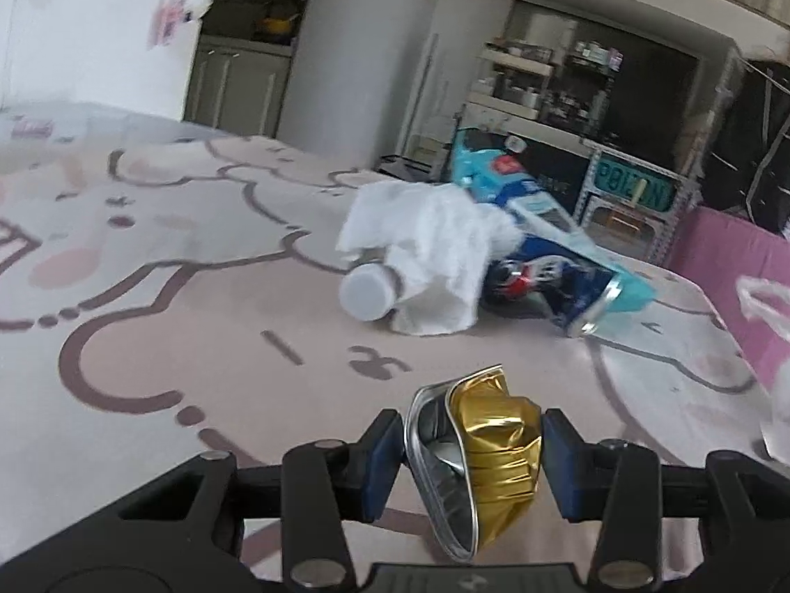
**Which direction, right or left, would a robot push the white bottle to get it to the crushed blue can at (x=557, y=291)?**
Right

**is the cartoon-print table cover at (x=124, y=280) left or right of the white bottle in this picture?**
Left

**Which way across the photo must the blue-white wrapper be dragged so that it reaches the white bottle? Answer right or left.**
Left

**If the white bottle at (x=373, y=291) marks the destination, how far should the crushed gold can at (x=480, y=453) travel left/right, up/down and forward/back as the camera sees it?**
Left: 6.0 cm, up: 4.6 cm and forward: 16.8 cm

